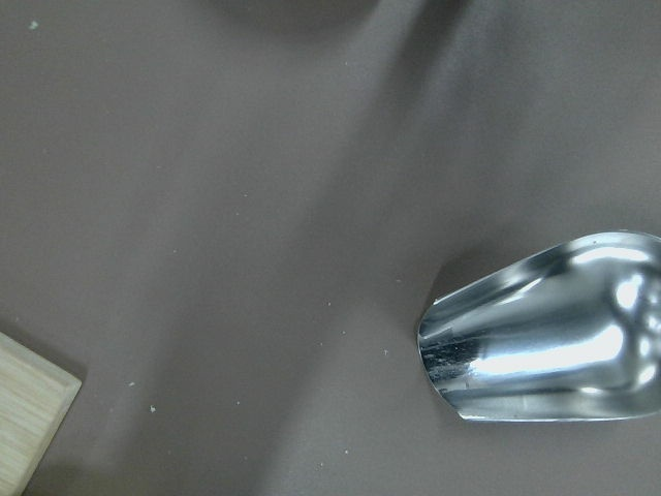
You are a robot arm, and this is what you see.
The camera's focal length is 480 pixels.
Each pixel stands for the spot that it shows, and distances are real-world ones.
<question>Next, the distance between the spot at 352,56 and the spot at 76,406. Reply in plain English.</question>
<answer>The direct distance between the spot at 352,56 and the spot at 76,406 works out to 267 mm.</answer>
<question>please estimate depth for the spot at 352,56
Reply in plain English.</question>
<answer>The spot at 352,56 lies at roughly 287 mm from the camera.</answer>
<question>Is the spot at 113,216 less than 400 mm away from where the picture was taken? (Y/N)</question>
<answer>Y</answer>
<question>So how far away from us is the spot at 72,248 in this picture? Reply in plain English.</question>
<answer>The spot at 72,248 appears at a camera distance of 288 mm.</answer>
<question>The spot at 164,184 is how far from the camera? Reply in plain English.</question>
<answer>The z-distance from the camera to the spot at 164,184 is 288 mm.</answer>
